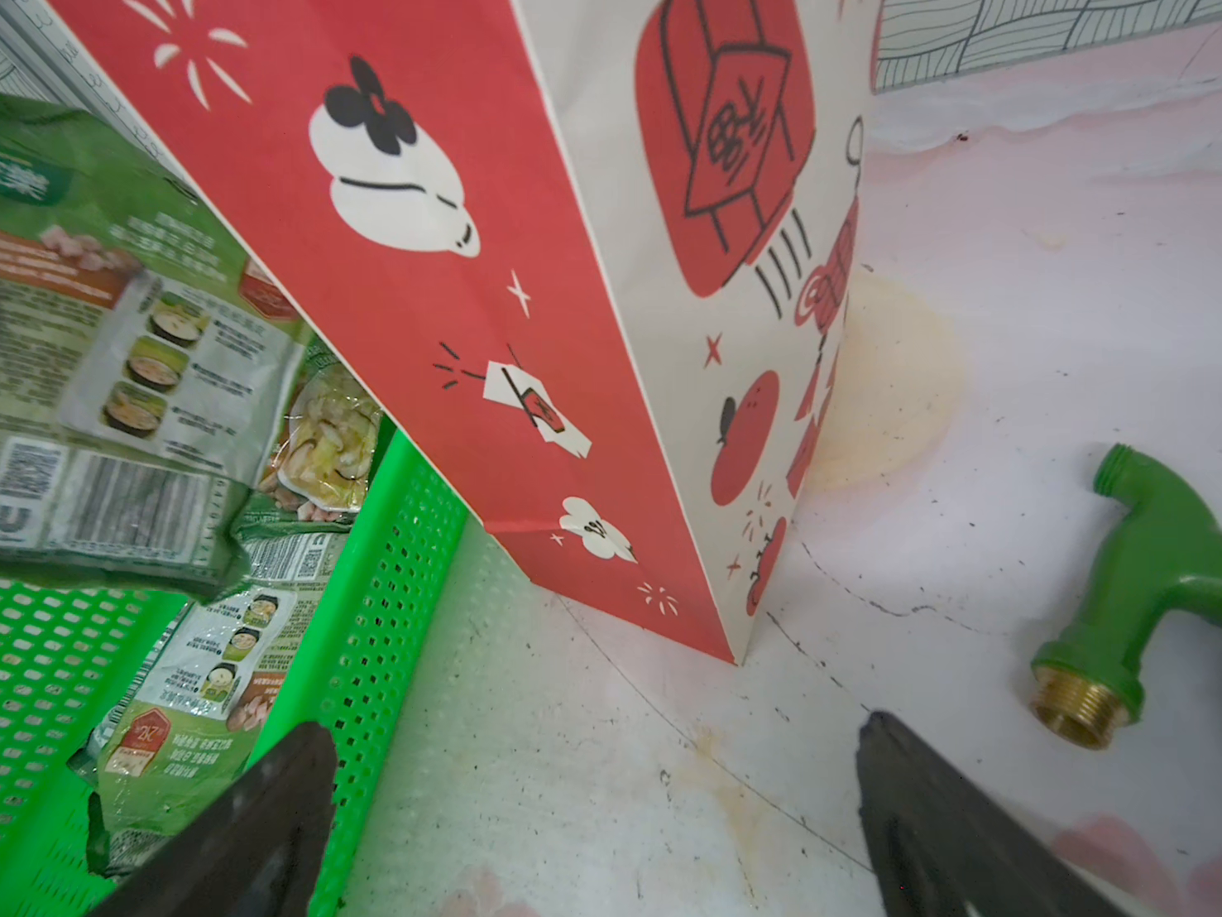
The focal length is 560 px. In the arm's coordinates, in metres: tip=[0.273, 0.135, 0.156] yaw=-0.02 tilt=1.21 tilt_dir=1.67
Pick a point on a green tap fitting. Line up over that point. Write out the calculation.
Green tap fitting: pixel (1176, 580)
Spot straight below the gripper: (713, 858)
Error right in the image ≈ 0.163 m
Error up in the image ≈ 0.062 m
Image right, in the arm's axes = (cos(yaw), sin(yaw)) = (cos(-0.02), sin(-0.02)) = (1.000, -0.020)
Image up, in the arm's axes = (-sin(yaw), cos(yaw)) = (0.020, 1.000)
Move = error right * image right + error up * image up = 0.163 * (1.000, -0.020) + 0.062 * (0.020, 1.000) = (0.164, 0.059) m
Goal = tip + move = (0.273, 0.135) + (0.164, 0.059) = (0.437, 0.194) m
Length of the move = sqrt(0.164^2 + 0.059^2) = 0.174 m
Already lined up (within 0.02 m)? 0.174 >= 0.02, so no
